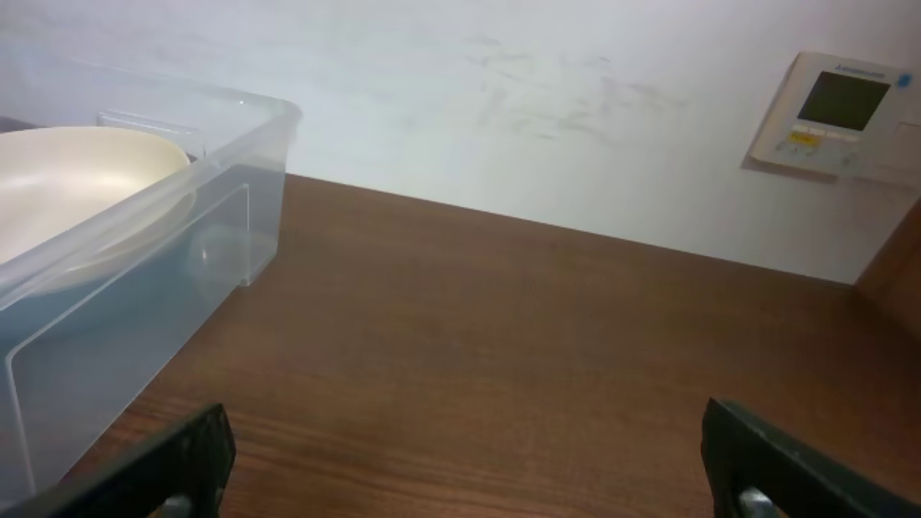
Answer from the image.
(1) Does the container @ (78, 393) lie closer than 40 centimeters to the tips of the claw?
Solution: yes
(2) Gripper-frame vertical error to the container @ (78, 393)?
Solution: down 8.4 centimeters
